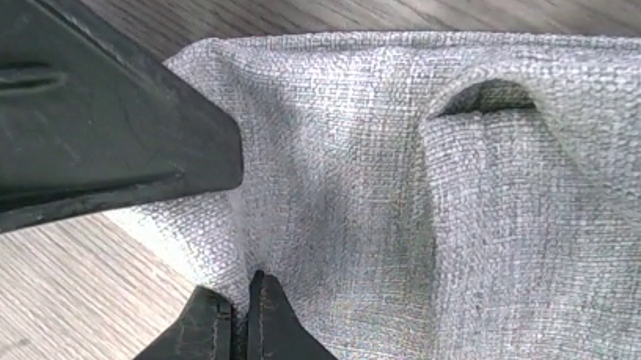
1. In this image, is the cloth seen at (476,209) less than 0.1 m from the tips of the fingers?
Yes.
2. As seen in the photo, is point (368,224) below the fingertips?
No.
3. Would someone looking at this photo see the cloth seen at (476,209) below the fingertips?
No.
